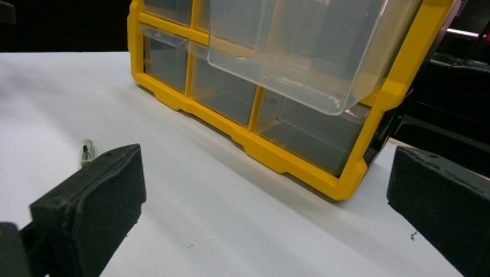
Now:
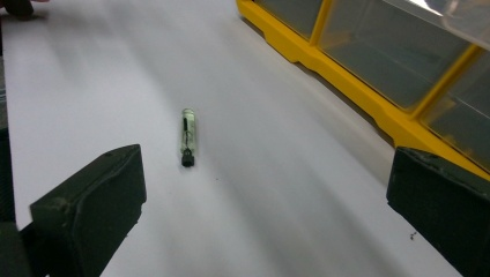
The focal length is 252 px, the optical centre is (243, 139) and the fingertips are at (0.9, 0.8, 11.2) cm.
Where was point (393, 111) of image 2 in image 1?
[239, 128]
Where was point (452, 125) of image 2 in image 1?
[276, 132]
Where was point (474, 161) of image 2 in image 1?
[288, 149]
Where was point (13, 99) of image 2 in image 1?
out of view
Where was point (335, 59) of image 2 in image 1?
[204, 104]
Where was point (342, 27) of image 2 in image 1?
[209, 85]
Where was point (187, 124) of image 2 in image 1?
[87, 148]
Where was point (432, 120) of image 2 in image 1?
[263, 130]
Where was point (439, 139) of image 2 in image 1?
[268, 140]
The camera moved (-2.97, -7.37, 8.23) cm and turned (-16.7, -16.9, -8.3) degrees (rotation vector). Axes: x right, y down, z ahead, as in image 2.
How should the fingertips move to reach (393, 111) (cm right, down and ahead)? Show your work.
In image 1: (239, 128)
Lens distortion: small
Corrected for the turn = (239, 128) rotated by (16.7, 16.9, 8.3) degrees = (325, 54)
Parallax in x = 325 - 393 = -68 px
Pixels from centre = 325 - 243 = 82 px
Depth = (focal length * move right - pixels from centre * move ahead) / parallax = (252 * (-2.97) - 82 * 8.23) / (-68) = (-748.44 - 674.86) / (-68) = -1423.3 / (-68) = 20.9 cm
Right of the camera = (x - centre x) * depth / focal length = (393 - 243) * 20.9 / 252 = 12.4 cm
Down from the camera = (y - centre y) * depth / focal length = (111 - 139) * 20.9 / 252 = -2.3 cm
Offset = (right, down, depth) - fingertips = (12.4, -2.3, 20.9) - (0.9, 0.8, 11.2) = (11.5, -3.1, 9.7) cm
Between the fingers? no
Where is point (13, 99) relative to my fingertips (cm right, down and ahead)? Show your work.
In image 1: out of view, so can't triangulate
Depth ~ 19.9 cm
Right of the camera ~ -18.4 cm
Down from the camera ~ -3.1 cm
Offset = (right, down, depth) - fingertips = (-18.4, -3.1, 19.9) - (0.9, 0.8, 11.2) = (-19.3, -3.9, 8.7) cm
Between the fingers? no
